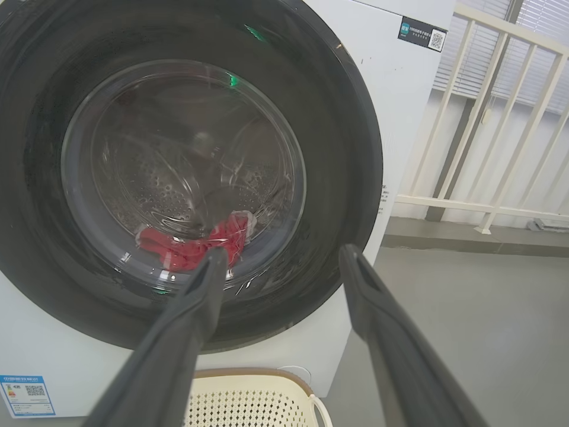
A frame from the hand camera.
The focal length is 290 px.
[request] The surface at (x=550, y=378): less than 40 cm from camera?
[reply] nope
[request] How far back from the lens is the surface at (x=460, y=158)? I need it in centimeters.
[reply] approximately 137.2 cm
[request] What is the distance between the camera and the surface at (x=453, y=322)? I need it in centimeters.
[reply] approximately 93.7 cm
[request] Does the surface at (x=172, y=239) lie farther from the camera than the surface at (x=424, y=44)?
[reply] yep
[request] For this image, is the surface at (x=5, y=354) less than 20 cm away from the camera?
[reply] nope
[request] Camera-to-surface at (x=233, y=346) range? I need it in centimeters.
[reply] approximately 42.5 cm
